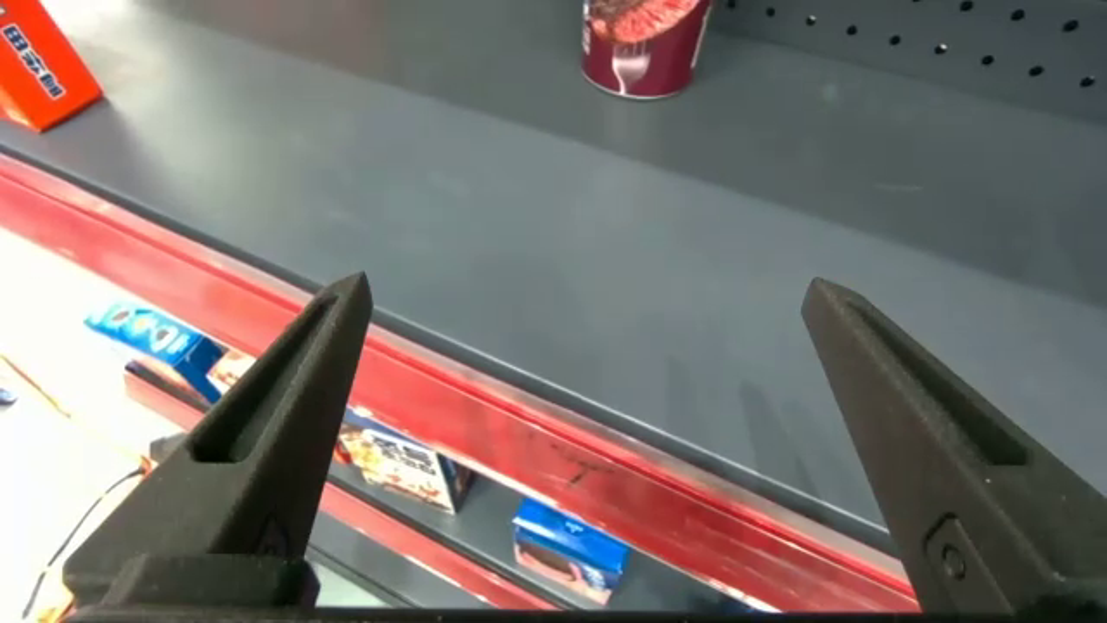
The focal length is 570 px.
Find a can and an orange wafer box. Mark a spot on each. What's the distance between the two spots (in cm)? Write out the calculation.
Can: pixel (644, 33), depth: about 31.6 cm
Orange wafer box: pixel (47, 83), depth: about 30.4 cm
Offset in the image plane: about 32.4 cm
Depth offset = 31.6 - 30.4 = 1.2 cm
Total distance = sqrt(offset in the image plane^2 + depth offset^2) = sqrt(32.4^2 + 1.2^2) = 32.4 cm
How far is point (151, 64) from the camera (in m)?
0.35
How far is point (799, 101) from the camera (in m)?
0.35
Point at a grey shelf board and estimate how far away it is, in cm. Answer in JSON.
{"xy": [594, 232], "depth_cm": 27.8}
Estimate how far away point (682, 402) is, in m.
0.23
